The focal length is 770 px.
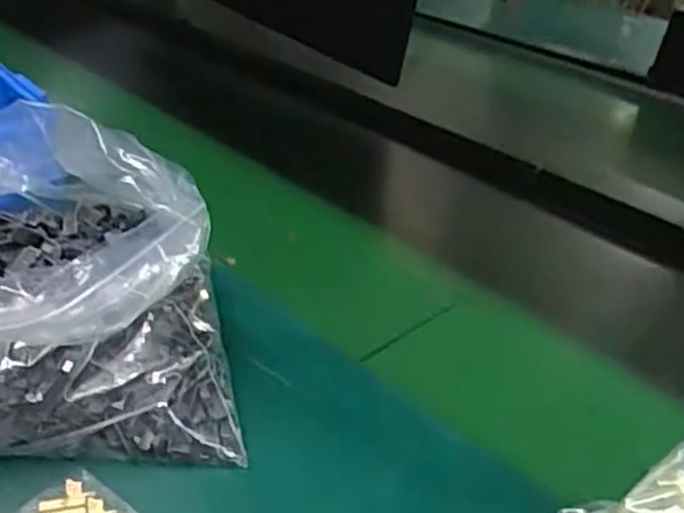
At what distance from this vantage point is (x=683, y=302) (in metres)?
0.595

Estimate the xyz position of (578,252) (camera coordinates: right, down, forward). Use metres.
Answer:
(0.186, -0.003, 0.633)

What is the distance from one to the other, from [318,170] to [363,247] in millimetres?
222

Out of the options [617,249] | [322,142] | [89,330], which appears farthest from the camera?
[322,142]

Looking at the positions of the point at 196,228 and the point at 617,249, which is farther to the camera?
the point at 617,249

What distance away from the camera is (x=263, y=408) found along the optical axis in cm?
42.6

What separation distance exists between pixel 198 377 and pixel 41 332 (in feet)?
0.285

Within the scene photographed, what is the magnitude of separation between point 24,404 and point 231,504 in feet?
0.381

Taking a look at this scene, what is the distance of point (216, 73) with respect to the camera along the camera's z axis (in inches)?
35.09

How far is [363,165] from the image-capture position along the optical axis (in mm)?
777

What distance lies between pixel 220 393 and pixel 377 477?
0.306 feet

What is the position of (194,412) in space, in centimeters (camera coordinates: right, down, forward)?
(-7.7, 8.2, 39.3)

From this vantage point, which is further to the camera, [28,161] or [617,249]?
[617,249]

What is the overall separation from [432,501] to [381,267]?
0.223m

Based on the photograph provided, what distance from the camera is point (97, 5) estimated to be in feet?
3.468

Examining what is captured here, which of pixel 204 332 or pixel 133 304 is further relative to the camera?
pixel 204 332

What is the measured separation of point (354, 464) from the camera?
0.399 m

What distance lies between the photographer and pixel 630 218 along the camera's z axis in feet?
2.121

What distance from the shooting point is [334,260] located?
0.578 meters

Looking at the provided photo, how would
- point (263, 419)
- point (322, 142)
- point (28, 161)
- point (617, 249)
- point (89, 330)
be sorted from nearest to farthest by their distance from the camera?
point (89, 330) < point (263, 419) < point (28, 161) < point (617, 249) < point (322, 142)

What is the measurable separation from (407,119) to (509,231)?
0.200m

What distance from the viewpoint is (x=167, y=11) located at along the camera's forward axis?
3.296 feet

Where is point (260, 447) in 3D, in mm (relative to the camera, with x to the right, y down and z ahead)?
(-44, 102, 405)
